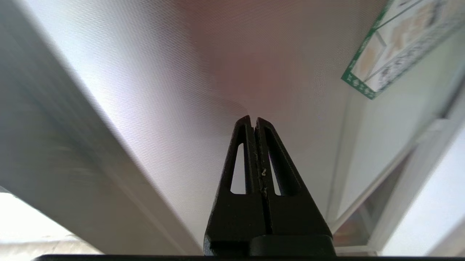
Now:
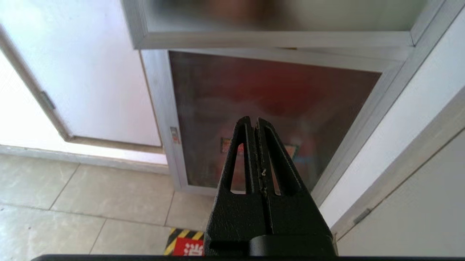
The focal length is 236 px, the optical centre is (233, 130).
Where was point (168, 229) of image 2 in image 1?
out of view
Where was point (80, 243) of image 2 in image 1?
out of view
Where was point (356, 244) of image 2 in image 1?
out of view
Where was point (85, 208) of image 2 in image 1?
out of view
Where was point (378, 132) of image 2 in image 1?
[429, 195]
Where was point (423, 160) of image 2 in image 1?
out of view
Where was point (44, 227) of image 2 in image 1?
out of view
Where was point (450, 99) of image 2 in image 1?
out of view
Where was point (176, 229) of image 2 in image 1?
out of view
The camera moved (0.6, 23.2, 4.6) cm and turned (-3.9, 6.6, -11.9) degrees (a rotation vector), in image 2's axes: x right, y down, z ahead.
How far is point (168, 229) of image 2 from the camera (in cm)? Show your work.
Match in image 1: out of view, so can't triangulate
Estimated depth ≈ 113.3 cm
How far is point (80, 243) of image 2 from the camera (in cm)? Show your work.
Match in image 1: out of view, so can't triangulate
Estimated depth ≈ 106.1 cm
